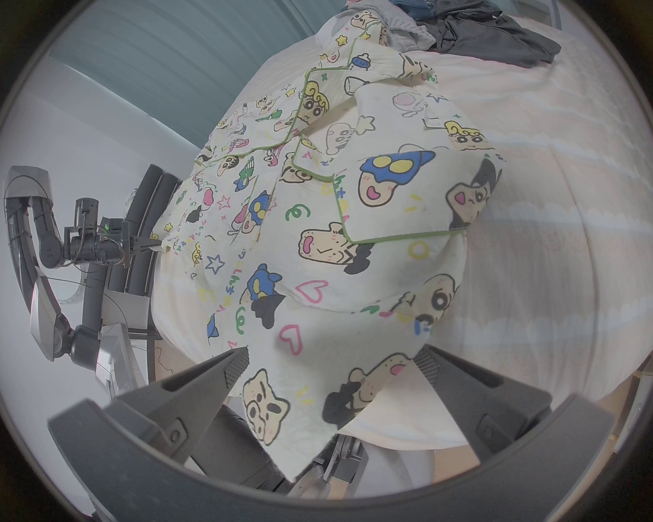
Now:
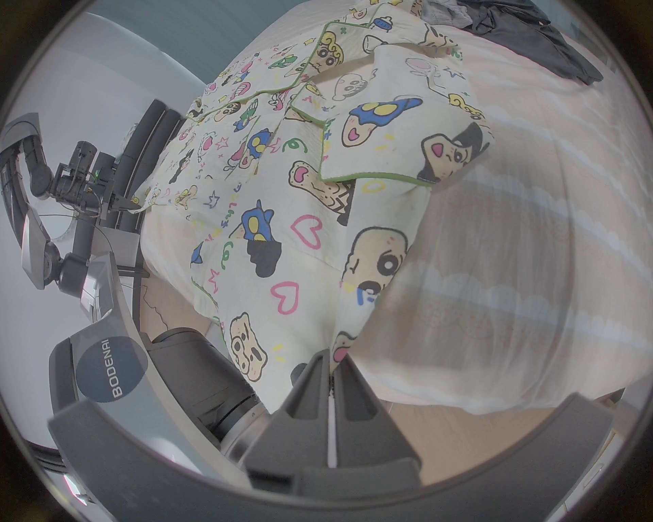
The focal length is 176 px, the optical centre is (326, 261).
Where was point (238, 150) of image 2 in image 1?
[240, 212]
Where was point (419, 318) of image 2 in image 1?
hidden
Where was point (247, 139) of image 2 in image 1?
[248, 202]
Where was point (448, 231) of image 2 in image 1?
[479, 278]
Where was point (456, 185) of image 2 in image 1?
[477, 226]
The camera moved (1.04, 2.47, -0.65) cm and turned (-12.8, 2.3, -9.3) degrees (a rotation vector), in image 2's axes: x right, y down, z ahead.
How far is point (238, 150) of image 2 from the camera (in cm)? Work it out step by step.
Match in image 1: (240, 212)
Lens distortion: too large to triangulate
Estimated depth ~ 17.1 cm
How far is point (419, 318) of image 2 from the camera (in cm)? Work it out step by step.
Match in image 1: hidden, so can't triangulate
Estimated depth ~ 10.1 cm
